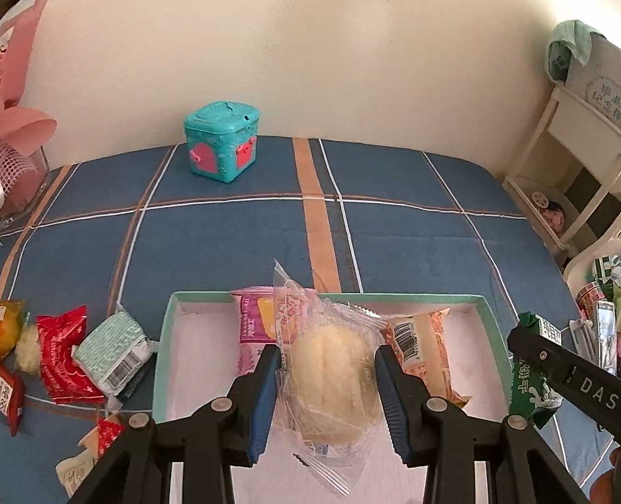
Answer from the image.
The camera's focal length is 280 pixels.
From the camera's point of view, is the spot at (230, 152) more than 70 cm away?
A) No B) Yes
A)
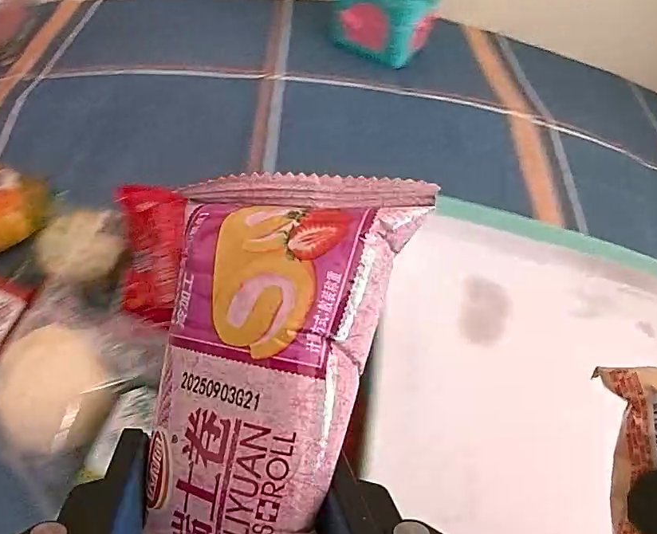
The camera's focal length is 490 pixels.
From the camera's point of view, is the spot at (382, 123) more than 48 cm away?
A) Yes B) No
B)
